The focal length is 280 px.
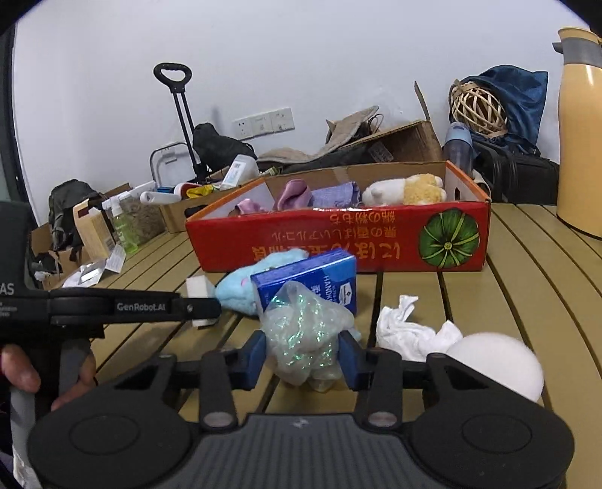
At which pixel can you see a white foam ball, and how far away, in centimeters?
(496, 362), 10.8 centimeters

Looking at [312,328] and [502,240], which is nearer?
[312,328]

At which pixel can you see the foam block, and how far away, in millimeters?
[199,287], 233 millimeters

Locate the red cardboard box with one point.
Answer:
[339,240]

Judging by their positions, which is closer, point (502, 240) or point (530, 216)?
point (502, 240)

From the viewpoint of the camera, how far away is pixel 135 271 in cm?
41.2

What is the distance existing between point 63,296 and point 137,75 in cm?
143.9

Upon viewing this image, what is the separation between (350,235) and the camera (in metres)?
0.250

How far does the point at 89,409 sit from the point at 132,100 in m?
1.533

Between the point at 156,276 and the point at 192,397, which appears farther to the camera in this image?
the point at 156,276

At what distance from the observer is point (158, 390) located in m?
0.066

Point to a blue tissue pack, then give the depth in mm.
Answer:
[312, 278], 185 mm

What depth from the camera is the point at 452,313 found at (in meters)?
0.192

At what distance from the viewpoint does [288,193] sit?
365 mm

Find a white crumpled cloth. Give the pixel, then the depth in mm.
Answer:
(409,328), 160 mm

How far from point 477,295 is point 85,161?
1943 millimetres

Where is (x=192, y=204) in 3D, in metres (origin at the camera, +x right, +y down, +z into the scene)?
(-0.215, -0.133, 0.508)

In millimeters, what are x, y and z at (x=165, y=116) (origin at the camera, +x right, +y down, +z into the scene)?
(-628, -716, 1032)

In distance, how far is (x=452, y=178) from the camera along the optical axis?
1.084ft

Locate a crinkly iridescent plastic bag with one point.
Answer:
[301,330]

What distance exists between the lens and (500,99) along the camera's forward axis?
534 millimetres

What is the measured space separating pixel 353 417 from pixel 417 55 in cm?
105.7

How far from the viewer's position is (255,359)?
4.26 inches
